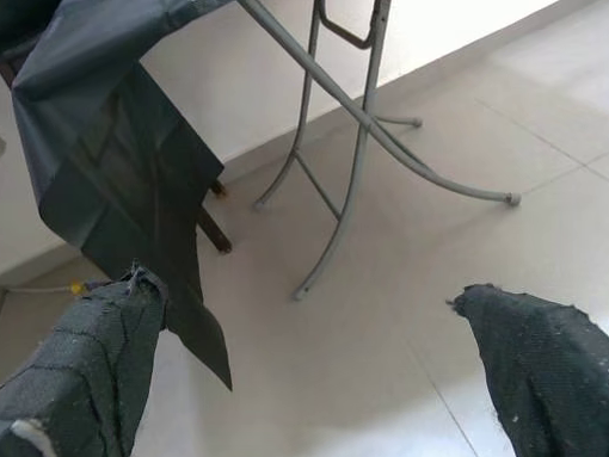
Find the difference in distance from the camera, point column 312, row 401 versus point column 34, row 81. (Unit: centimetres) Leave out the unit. 41.0
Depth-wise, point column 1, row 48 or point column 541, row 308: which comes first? point column 541, row 308
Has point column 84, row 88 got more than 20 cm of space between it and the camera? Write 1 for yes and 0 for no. 1
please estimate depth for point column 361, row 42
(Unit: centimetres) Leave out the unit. 93.8
